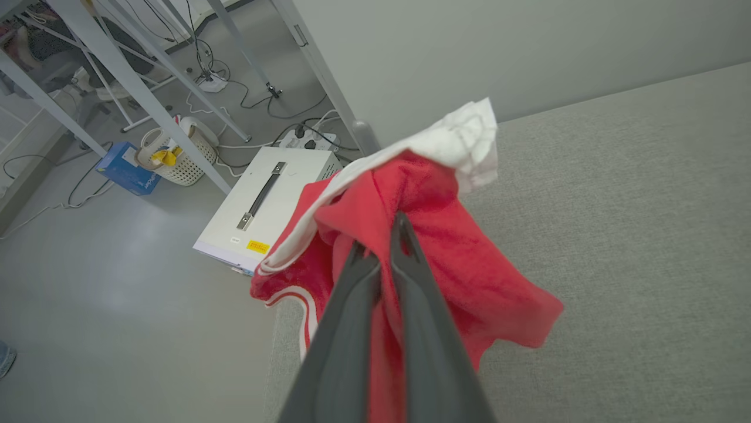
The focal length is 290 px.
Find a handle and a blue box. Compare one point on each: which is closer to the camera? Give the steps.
Handle: pixel (265, 192), depth: about 64.3 cm
Blue box: pixel (127, 170), depth: about 100.6 cm
Depths: 64.3 < 100.6
Answer: handle
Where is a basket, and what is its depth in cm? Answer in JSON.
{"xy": [175, 158], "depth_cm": 91.8}
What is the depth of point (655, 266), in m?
0.186
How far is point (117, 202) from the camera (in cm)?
118.5
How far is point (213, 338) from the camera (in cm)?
72.0
